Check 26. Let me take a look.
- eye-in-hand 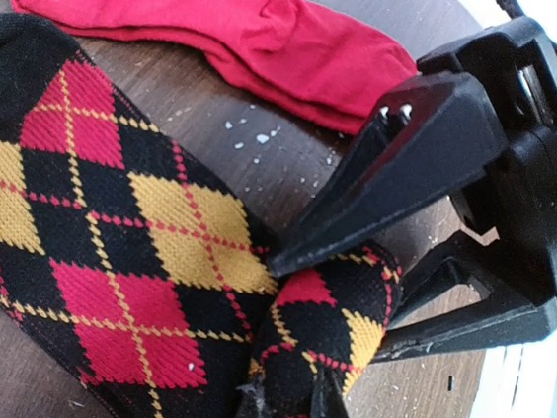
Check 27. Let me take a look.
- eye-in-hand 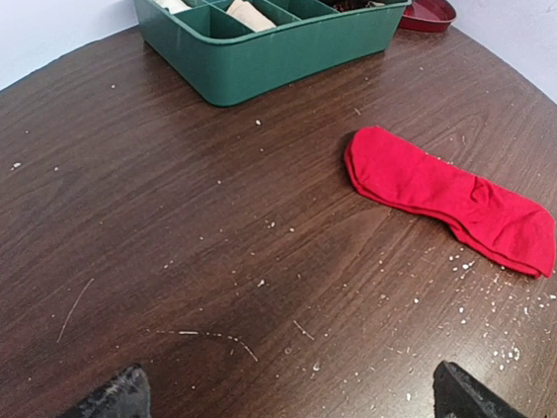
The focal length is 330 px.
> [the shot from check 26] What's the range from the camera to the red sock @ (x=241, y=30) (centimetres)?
13.0 centimetres from the camera.
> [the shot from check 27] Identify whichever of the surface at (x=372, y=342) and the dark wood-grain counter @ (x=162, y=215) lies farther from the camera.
The dark wood-grain counter @ (x=162, y=215), I'd say.
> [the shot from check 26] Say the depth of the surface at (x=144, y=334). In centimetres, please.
Around 8.6 centimetres.
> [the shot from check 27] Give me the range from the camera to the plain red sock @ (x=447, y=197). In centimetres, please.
Roughly 26.6 centimetres from the viewpoint.
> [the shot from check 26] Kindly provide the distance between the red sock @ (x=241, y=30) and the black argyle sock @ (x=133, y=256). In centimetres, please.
My estimate is 10.3 centimetres.
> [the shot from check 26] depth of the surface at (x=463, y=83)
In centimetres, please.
It's about 6.3 centimetres away.
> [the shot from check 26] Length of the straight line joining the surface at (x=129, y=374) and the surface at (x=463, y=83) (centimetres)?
They're about 11.5 centimetres apart.
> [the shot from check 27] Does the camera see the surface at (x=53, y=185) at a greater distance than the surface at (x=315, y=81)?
no
